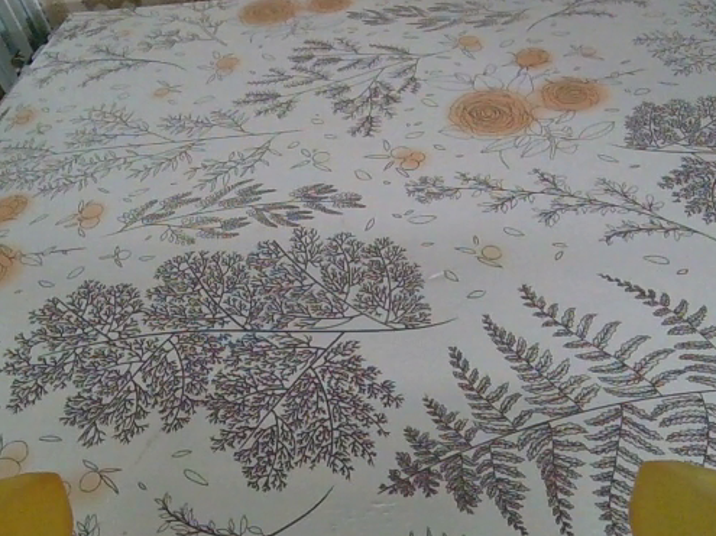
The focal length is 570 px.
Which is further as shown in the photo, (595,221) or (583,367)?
(595,221)

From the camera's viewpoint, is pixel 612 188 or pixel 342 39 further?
pixel 342 39

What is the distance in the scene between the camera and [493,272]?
21.1 centimetres

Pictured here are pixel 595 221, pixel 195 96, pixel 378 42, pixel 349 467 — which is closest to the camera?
pixel 349 467

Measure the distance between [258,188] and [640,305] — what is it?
162 mm

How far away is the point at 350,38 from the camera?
34.2 cm

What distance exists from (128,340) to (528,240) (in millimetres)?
156

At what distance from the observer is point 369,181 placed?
25.2 centimetres

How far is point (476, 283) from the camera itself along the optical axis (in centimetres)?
20.8

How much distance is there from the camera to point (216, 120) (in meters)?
0.295

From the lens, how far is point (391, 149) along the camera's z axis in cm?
26.6

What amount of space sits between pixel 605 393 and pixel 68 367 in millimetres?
182

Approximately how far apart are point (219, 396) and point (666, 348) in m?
0.147

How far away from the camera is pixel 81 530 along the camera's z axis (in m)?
0.157

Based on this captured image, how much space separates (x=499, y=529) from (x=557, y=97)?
0.212 m

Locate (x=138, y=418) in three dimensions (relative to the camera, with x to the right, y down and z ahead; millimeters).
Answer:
(-73, 50, 181)

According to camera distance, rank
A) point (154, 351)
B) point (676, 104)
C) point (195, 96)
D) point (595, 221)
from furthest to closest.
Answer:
point (195, 96)
point (676, 104)
point (595, 221)
point (154, 351)

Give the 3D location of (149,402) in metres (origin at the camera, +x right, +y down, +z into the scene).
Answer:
(-0.070, 0.045, 0.185)

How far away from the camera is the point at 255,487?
163mm

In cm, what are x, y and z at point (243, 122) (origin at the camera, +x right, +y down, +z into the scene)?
(-5.9, -7.5, 29.2)

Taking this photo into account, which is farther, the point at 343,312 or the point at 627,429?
the point at 343,312

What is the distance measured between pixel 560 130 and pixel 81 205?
22.5cm

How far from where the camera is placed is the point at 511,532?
0.150 meters
